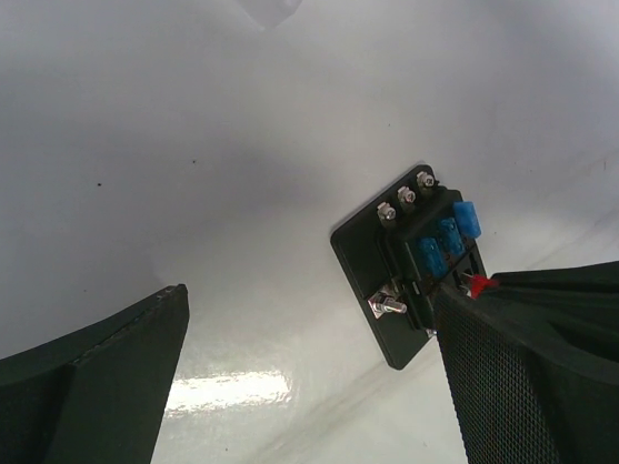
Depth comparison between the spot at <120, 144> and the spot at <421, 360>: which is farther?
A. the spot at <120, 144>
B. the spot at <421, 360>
B. the spot at <421, 360>
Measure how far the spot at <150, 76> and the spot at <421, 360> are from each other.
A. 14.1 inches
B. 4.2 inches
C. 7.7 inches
C. 7.7 inches
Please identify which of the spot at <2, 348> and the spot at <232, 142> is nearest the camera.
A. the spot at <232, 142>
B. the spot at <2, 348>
B. the spot at <2, 348>
